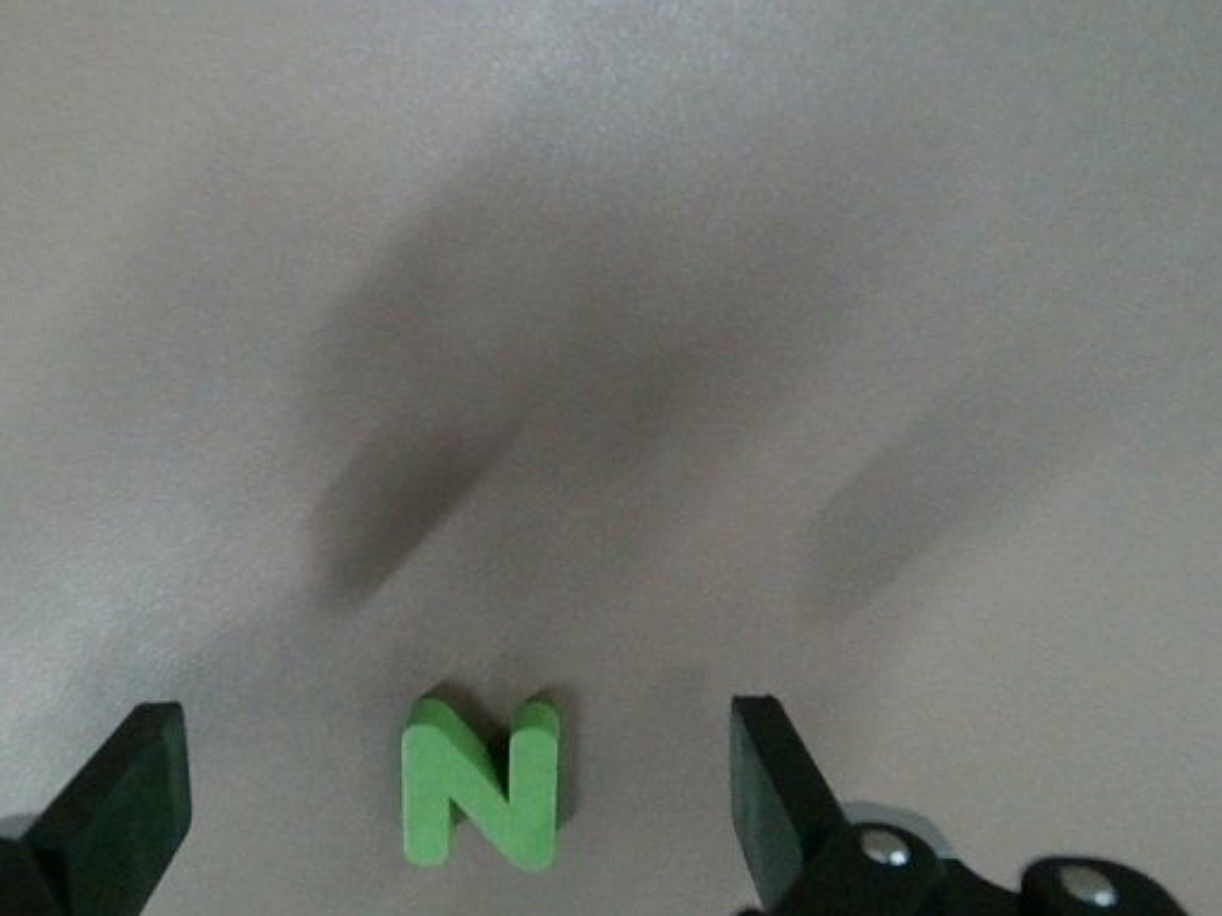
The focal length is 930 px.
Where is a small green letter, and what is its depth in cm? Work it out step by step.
Location: (445, 761)
Edges: (401, 782), (554, 786)
Apparent size = sqrt((554 - 401)^2 + (786 - 782)^2) = 153 px
Real size: about 2.9 cm
Distance = focal length * real size / apparent size = 930 * 2.9 / 153 = 17.6 cm
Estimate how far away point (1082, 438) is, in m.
0.160
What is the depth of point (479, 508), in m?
0.167
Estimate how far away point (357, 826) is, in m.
0.184
